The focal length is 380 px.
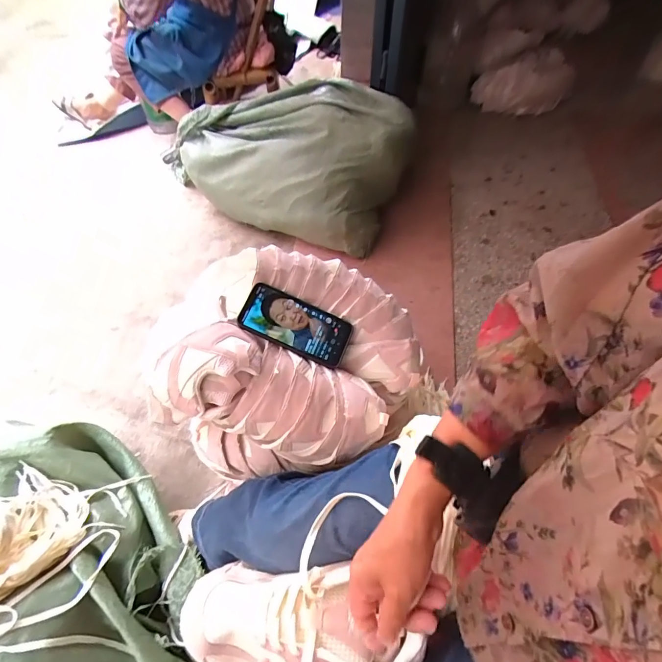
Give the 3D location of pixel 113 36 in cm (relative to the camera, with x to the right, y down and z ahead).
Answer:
(-78.7, -106.5, 138.8)

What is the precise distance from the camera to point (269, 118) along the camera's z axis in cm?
115.8

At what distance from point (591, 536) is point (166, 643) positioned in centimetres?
69.1

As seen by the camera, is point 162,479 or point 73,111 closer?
point 162,479

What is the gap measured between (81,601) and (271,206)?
99.2 cm

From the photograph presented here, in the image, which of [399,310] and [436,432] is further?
[399,310]

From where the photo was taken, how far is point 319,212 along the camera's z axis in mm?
1116

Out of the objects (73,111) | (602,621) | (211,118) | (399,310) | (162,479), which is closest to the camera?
(602,621)

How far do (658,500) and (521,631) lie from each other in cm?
17.5

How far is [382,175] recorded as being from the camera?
3.836 feet

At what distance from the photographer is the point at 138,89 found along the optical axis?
57.60 inches

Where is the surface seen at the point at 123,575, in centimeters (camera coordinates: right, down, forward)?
(-34.8, 40.8, 64.2)

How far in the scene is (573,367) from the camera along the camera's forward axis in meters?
0.278

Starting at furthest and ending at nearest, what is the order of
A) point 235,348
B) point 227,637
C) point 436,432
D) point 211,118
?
point 211,118 → point 235,348 → point 227,637 → point 436,432

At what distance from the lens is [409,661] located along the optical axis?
0.357 m

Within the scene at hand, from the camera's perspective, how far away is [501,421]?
31.0cm

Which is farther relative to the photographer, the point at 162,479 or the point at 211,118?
the point at 211,118

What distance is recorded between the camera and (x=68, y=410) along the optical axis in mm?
1000

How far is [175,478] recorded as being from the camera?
862 mm

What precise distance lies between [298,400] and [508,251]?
1.004 m

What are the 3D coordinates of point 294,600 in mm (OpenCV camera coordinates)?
(-36, 266, 379)

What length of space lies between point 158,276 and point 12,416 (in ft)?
1.672

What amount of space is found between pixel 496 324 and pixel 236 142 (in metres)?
1.077
